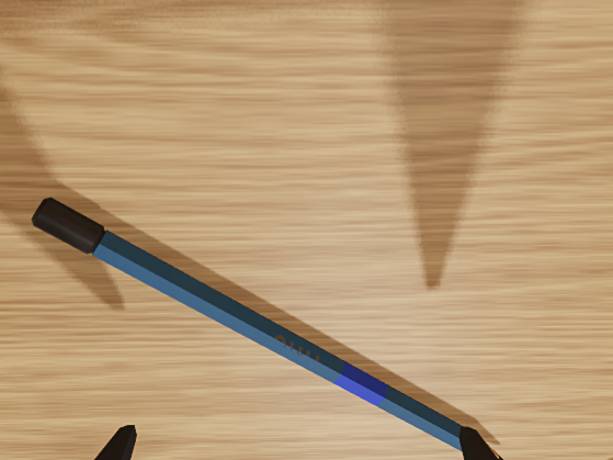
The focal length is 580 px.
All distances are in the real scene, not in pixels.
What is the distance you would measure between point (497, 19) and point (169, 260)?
86mm

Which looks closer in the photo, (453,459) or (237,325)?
(237,325)

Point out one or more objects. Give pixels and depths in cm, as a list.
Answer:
- pencil [237,317]: 13.5 cm

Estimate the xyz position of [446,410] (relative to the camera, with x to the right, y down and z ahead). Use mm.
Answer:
(40, 51, 163)

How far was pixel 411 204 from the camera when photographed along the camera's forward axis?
5.11 inches

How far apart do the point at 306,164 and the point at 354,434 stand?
86 mm

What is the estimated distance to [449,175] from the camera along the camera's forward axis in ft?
0.415

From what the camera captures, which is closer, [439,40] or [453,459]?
[439,40]

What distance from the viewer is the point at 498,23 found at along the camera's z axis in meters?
0.111

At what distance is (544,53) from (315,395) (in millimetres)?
101

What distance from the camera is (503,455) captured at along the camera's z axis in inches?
6.84

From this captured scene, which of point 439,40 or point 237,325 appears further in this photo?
point 237,325

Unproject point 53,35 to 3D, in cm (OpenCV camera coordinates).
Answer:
(-4.8, -3.7, 10.8)

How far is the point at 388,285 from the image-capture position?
0.461ft

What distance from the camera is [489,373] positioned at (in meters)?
0.157

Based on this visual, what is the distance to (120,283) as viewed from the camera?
0.448ft

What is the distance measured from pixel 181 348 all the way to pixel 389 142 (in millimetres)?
74

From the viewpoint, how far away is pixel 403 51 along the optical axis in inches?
4.44
